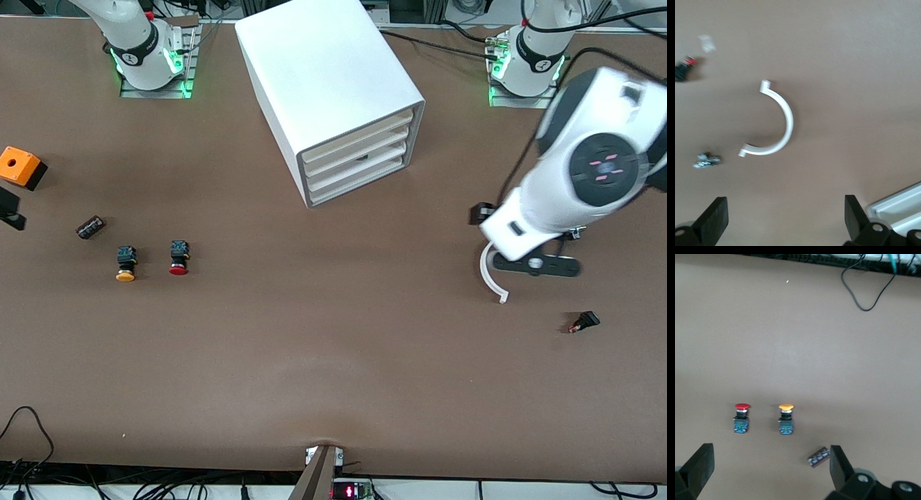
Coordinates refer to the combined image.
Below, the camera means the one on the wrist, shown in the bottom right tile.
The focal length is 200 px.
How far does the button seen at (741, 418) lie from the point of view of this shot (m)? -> The camera is 0.546 meters from the button seen at (741, 418).
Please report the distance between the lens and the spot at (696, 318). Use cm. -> Roughly 56.2 centimeters from the viewpoint.
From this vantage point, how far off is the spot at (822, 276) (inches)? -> Estimated at 21.9 inches.
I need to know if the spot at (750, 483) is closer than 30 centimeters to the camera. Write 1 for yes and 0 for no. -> 0
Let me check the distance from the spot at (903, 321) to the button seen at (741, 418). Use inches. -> About 20.5 inches, straight-line.
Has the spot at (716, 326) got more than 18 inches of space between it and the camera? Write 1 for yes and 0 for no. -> 1
